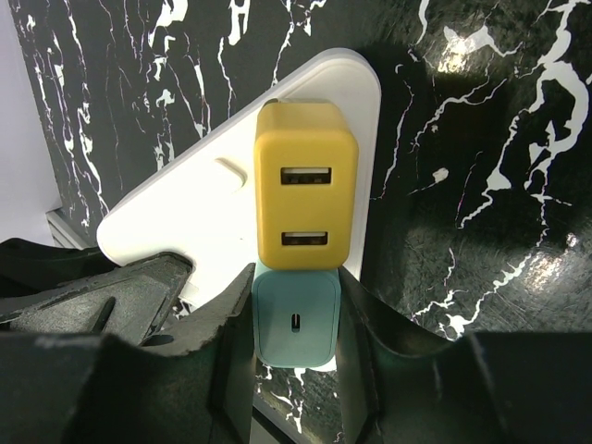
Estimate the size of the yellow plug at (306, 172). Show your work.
True size ≈ 4.8 cm
Edge pixels: (306, 103), (306, 268)
Size in the image = 268 - 103 = 165 px
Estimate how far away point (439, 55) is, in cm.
12.8
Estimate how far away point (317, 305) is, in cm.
11.3
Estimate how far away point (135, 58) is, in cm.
23.9
